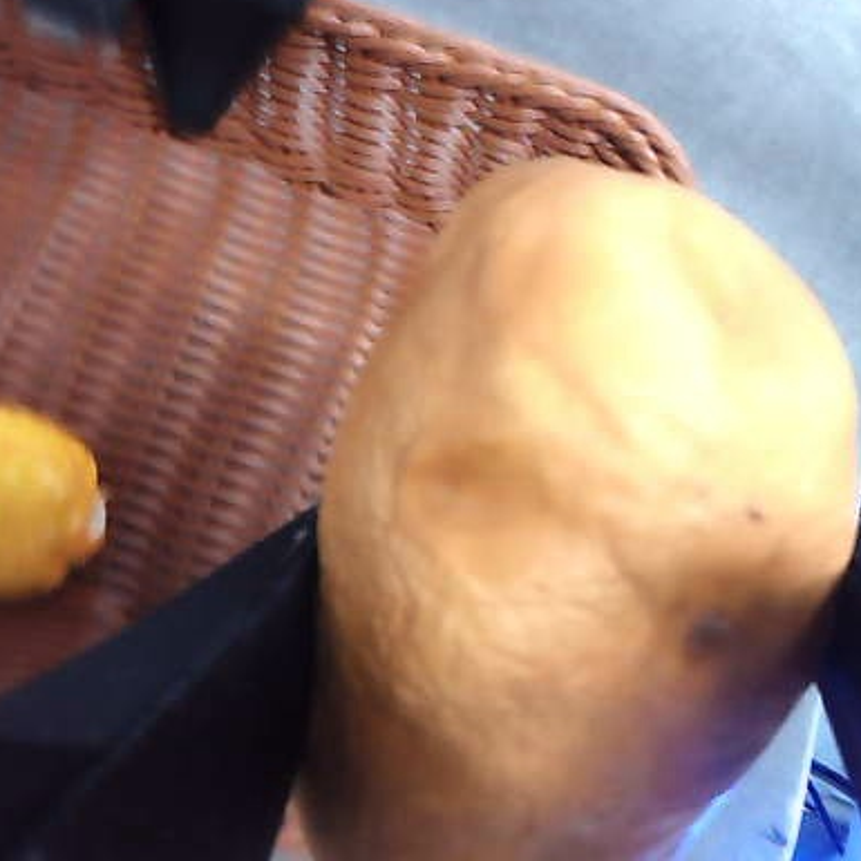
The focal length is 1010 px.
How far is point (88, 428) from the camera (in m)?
0.314
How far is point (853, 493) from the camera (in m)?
0.118
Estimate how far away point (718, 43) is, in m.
0.514
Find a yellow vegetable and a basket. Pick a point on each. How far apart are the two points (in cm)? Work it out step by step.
Yellow vegetable: at (591, 502), depth ≈ 10.0 cm
Basket: at (155, 289), depth ≈ 34.3 cm
Gap in the image plane ≈ 14.4 cm
Depth gap = 34.3 - 10.0 = 24.3 cm
Straight-line distance = √(gap in the image plane² + depth gap²) = √(14.4² + 24.3²) = 28.2 cm
